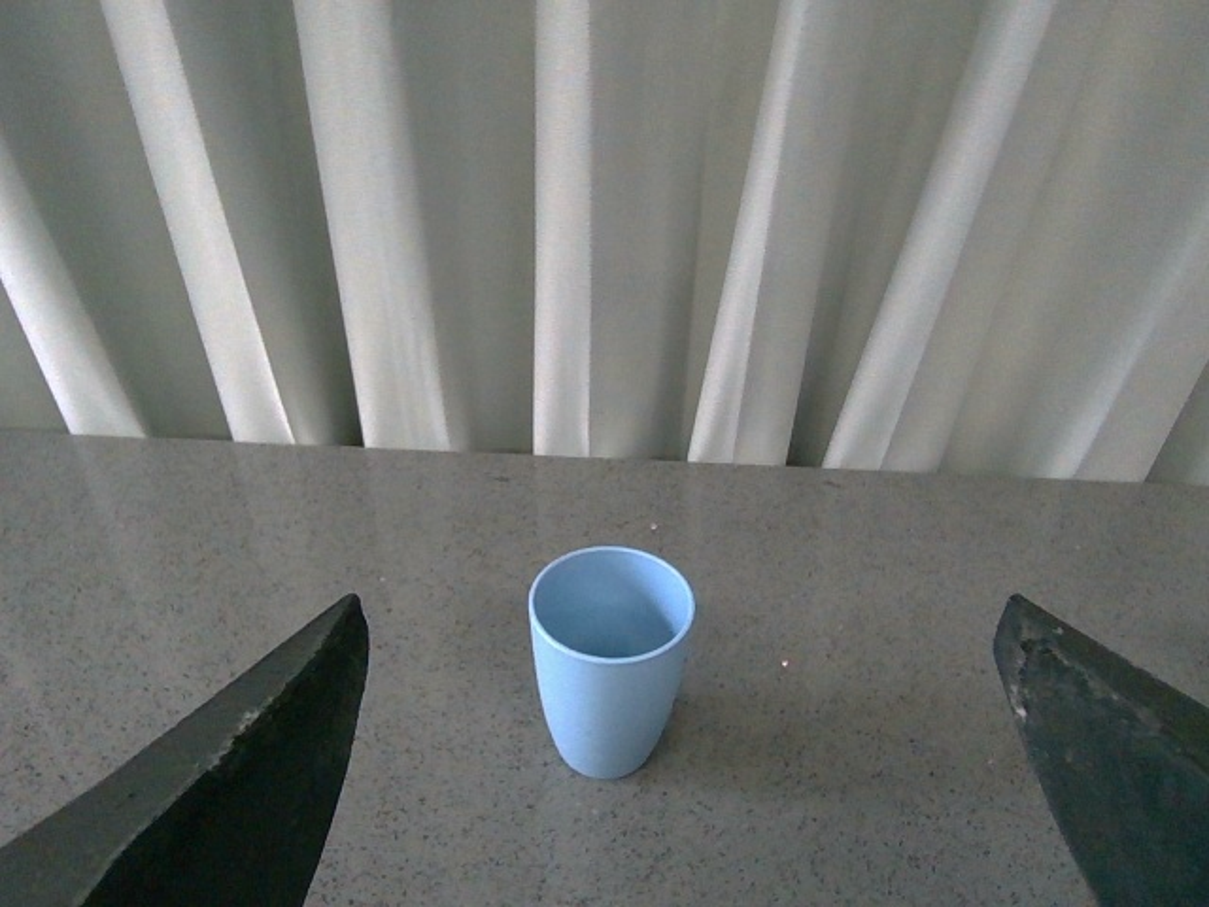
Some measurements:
- the blue cup camera distance (centimeters): 40.1
- width of the blue cup in scene (centimeters): 6.7
- length (the blue cup) (centimeters): 11.6
